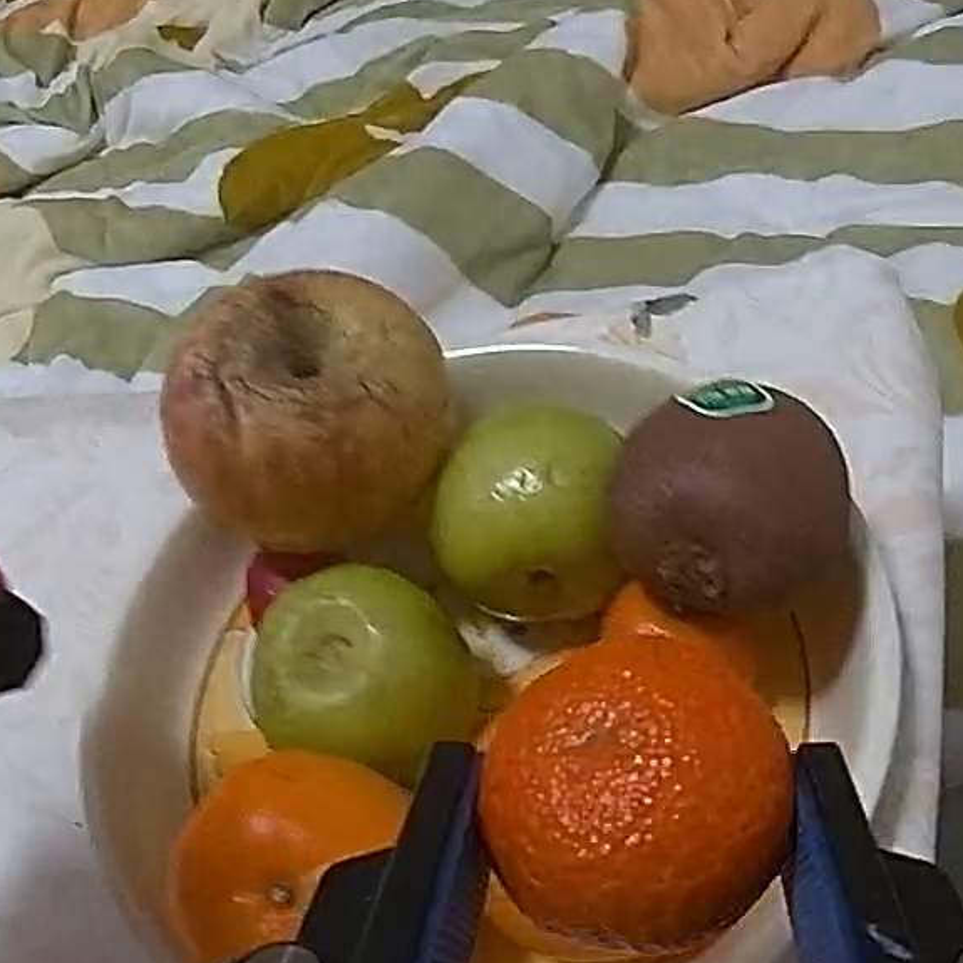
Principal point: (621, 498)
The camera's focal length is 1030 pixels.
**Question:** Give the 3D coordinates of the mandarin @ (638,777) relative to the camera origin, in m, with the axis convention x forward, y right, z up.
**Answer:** [0.102, 0.001, -0.026]

